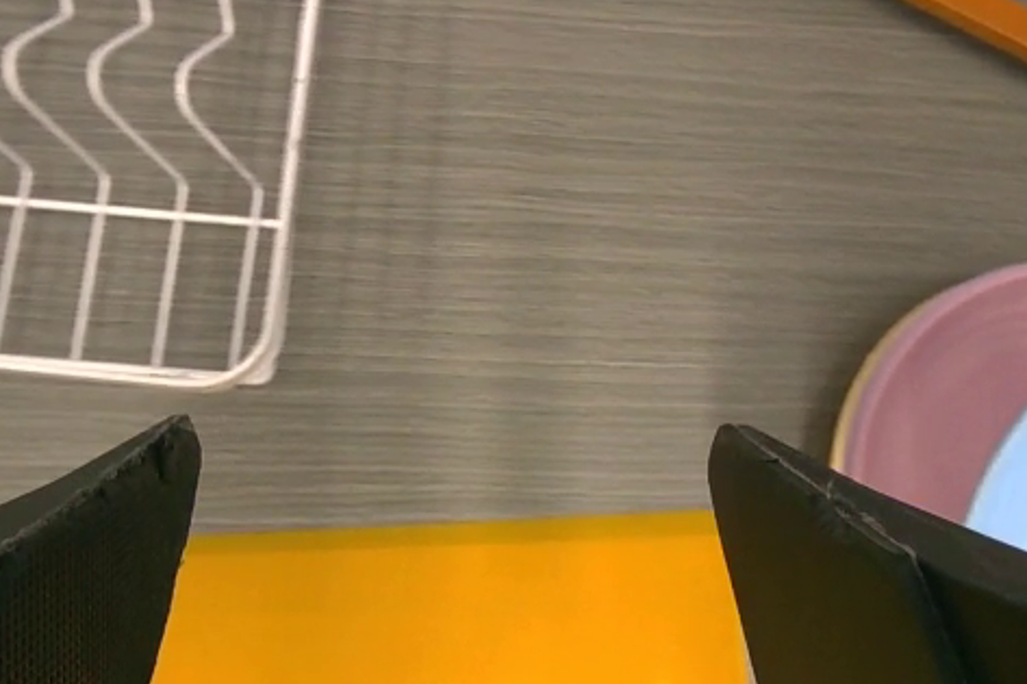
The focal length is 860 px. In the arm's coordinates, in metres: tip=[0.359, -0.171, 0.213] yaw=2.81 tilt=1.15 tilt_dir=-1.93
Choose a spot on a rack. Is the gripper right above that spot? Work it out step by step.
Rack: at (57, 22)
Spot straight below the gripper: (429, 517)
Gap right in the image ≈ -0.166 m
Gap up in the image ≈ 0.208 m
Image right, in the arm's axes = (cos(yaw), sin(yaw)) = (cos(2.81), sin(2.81)) = (-0.946, 0.326)
Image up, in the arm's axes = (-sin(yaw), cos(yaw)) = (-0.326, -0.946)
Move = gap right * image right + gap up * image up = -0.166 * (-0.946, 0.326) + 0.208 * (-0.326, -0.946) = (0.089, -0.251) m
Target = tip + move = (0.359, -0.171) + (0.089, -0.251) = (0.448, -0.422) m
Distance to move = sqrt(0.089^2 + (-0.251)^2) = 0.266 m
Lined up (within 0.02 m)? 0.266 >= 0.02, so no
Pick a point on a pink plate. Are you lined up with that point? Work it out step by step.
Pink plate: at (954, 374)
Spot straight below the gripper: (429, 517)
Gap right in the image ≈ 0.208 m
Gap up in the image ≈ 0.056 m
Image right, in the arm's axes = (cos(yaw), sin(yaw)) = (cos(2.81), sin(2.81)) = (-0.946, 0.326)
Image up, in the arm's axes = (-sin(yaw), cos(yaw)) = (-0.326, -0.946)
Move = gap right * image right + gap up * image up = 0.208 * (-0.946, 0.326) + 0.056 * (-0.326, -0.946) = (-0.215, 0.015) m
Target = tip + move = (0.359, -0.171) + (-0.215, 0.015) = (0.144, -0.156) m
Distance to move = sqrt((-0.215)^2 + 0.015^2) = 0.216 m
Lined up (within 0.02 m)? 0.216 >= 0.02, so no
